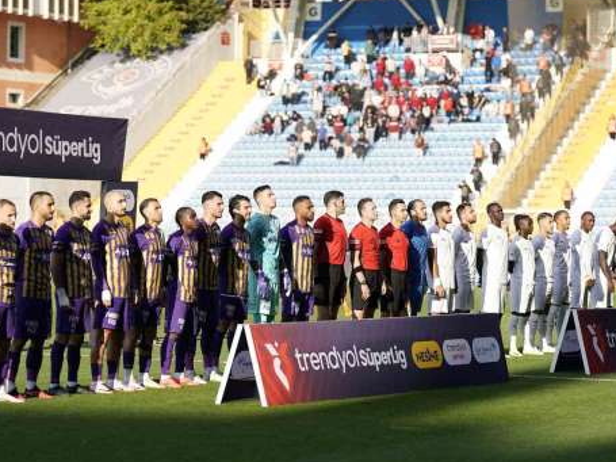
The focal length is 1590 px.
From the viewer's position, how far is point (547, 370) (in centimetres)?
1819

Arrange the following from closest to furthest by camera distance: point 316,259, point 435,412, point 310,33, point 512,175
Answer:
1. point 435,412
2. point 316,259
3. point 512,175
4. point 310,33

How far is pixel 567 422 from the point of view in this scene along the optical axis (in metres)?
13.5

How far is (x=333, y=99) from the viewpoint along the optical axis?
4673 centimetres

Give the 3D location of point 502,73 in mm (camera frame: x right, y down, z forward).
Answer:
(5448, -4389, 44560)

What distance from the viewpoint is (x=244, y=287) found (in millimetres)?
16931

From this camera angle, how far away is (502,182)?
131 feet

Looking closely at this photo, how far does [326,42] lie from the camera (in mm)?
50040

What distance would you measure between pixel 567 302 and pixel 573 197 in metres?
18.3

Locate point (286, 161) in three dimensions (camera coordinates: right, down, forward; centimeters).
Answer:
(-61, -194, 4468)

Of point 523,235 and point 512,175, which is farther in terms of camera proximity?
point 512,175

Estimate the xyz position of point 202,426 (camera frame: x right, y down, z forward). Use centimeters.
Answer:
(-87, 160, 1305)

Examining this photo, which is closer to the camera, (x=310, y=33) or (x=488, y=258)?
(x=488, y=258)

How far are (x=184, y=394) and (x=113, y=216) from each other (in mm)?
1879

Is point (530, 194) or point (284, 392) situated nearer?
point (284, 392)

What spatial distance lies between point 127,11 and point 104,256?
37.7 m

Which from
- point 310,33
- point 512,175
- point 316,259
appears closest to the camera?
point 316,259

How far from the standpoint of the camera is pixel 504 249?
827 inches

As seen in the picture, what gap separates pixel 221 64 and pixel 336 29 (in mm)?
4116

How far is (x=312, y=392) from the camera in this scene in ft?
47.8

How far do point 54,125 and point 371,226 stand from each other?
3.96m

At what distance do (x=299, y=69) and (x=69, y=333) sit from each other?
34.3m

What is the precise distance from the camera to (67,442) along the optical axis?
11974 mm
